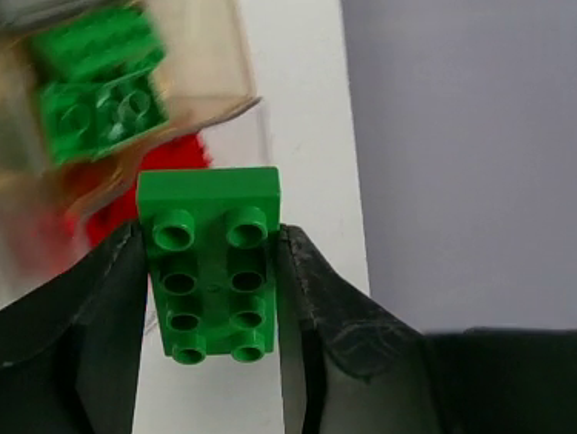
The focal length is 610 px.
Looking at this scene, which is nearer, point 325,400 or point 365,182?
point 325,400

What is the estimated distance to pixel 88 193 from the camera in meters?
0.275

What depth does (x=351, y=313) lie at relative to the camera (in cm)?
9.1

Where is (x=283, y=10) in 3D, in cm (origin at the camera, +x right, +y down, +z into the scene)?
(-0.4, -18.4, 52.6)

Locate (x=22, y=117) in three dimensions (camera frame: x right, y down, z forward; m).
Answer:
(-0.110, -0.041, 0.239)

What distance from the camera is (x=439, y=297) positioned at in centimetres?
76.3

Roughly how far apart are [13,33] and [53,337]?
18.7 centimetres

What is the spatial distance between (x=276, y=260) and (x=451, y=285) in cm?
63.8

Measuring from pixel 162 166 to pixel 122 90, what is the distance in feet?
0.188

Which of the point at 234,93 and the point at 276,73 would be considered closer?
the point at 234,93

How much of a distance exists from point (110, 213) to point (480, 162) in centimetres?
47.6

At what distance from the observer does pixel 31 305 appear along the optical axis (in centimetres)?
9.0

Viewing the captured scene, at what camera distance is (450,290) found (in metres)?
0.753

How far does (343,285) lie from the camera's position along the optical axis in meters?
0.104

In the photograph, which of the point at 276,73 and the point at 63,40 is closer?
the point at 63,40

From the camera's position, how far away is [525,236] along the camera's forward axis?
27.14 inches

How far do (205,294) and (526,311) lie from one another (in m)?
0.644

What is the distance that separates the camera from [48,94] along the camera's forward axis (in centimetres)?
25.6

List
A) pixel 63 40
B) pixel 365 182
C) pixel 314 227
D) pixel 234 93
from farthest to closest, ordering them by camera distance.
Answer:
pixel 365 182 → pixel 314 227 → pixel 234 93 → pixel 63 40

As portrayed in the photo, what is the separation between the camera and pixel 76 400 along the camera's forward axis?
8.2 centimetres

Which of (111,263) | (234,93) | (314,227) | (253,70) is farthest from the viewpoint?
(314,227)

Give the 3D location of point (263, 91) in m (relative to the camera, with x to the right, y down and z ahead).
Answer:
(-0.021, -0.106, 0.506)

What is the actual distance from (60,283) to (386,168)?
2.147ft
